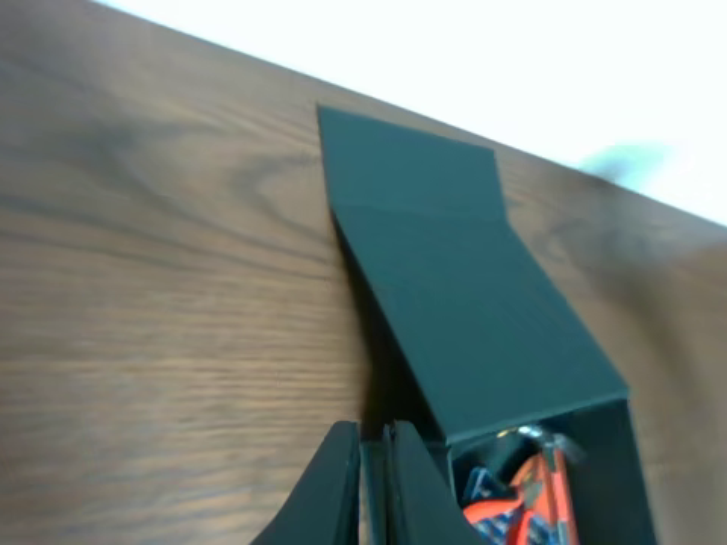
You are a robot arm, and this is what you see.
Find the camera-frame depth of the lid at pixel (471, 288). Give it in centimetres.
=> Depth: 37.0 cm.
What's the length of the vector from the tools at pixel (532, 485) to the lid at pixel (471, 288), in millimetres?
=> Approximately 153 mm.
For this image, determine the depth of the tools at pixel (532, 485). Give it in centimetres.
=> Around 36.1 cm.
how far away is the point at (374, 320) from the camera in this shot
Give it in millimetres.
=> It's 357 mm away.
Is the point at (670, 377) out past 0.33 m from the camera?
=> Yes.
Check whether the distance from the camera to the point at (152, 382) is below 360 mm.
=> Yes.
